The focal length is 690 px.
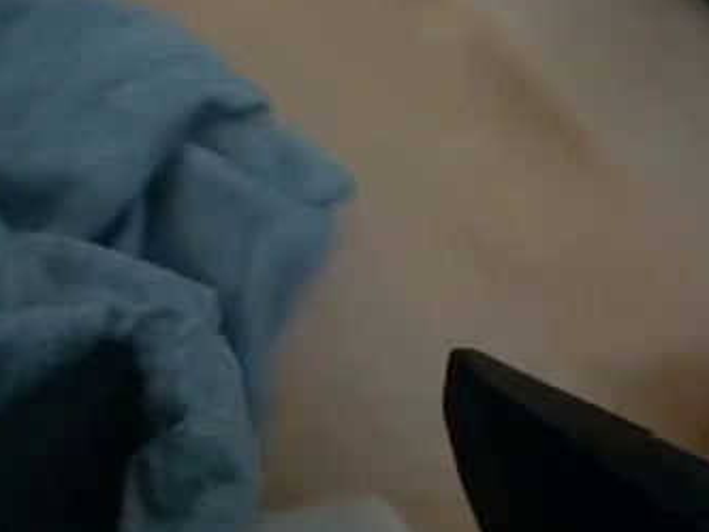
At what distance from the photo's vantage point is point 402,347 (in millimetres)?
156

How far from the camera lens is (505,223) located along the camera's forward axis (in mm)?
170

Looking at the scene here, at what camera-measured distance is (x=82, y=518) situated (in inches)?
2.93

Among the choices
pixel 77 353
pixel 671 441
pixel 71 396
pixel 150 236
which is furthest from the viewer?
pixel 671 441

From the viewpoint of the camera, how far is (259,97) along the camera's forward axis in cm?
14.6

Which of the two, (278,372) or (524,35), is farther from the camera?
(524,35)

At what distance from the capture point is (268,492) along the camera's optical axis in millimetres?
141

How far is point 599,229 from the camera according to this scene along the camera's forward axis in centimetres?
17.6

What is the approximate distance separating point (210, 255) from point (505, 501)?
0.07 meters

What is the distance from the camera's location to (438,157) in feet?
0.55

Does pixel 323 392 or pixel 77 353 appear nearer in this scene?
pixel 77 353

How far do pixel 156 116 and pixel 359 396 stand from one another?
0.239 ft

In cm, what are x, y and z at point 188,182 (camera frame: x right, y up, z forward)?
(-3.4, 1.7, 13.7)

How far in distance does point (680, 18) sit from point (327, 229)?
11.8 centimetres

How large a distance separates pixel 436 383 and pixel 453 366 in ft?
0.16

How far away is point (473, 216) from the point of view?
168mm

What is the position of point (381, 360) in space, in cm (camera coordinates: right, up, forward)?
(0.5, -2.1, 15.4)

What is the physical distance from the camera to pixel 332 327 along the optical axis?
0.15 metres

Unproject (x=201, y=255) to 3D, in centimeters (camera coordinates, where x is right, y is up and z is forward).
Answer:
(-3.1, 0.2, 13.5)

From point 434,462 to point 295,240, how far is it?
0.06 meters

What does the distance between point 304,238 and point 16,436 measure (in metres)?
0.08

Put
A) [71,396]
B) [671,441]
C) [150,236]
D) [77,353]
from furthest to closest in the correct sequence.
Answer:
1. [671,441]
2. [150,236]
3. [77,353]
4. [71,396]

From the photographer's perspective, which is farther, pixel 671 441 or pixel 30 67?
pixel 671 441
